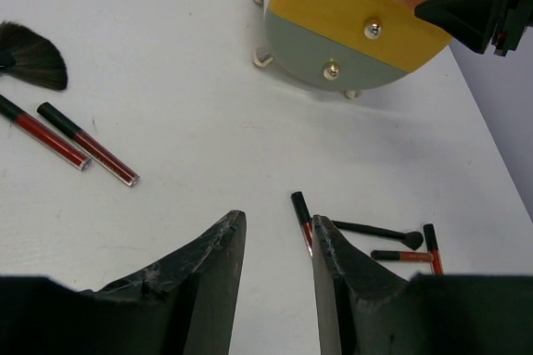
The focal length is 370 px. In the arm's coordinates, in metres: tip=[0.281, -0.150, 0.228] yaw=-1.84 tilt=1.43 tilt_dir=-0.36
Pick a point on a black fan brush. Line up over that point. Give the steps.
Black fan brush: at (31, 57)
Where the gripper would land: (156, 307)
Offset right in the image ≈ -0.155 m
Offset up in the image ≈ 0.204 m
Image right, in the arm's axes = (cos(yaw), sin(yaw)) = (cos(-1.84), sin(-1.84)) = (-0.266, -0.964)
Image up, in the arm's axes = (-sin(yaw), cos(yaw)) = (0.964, -0.266)
Move = offset right × image right + offset up × image up = -0.155 × (-0.266, -0.964) + 0.204 × (0.964, -0.266) = (0.238, 0.095) m
New position = tip + move = (0.281, -0.150) + (0.238, 0.095) = (0.519, -0.055) m
Distance to move = √(0.238² + 0.095²) = 0.256 m
Lined up already (within 0.02 m)? 0.256 ≥ 0.02, so no
